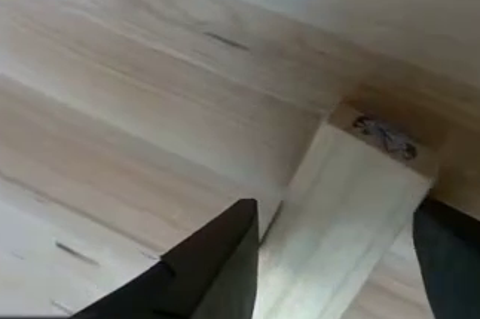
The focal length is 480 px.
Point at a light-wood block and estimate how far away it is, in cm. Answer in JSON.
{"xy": [341, 245], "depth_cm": 10.0}
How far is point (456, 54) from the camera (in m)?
0.094
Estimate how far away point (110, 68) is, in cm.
12.1
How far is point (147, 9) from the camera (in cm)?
11.2
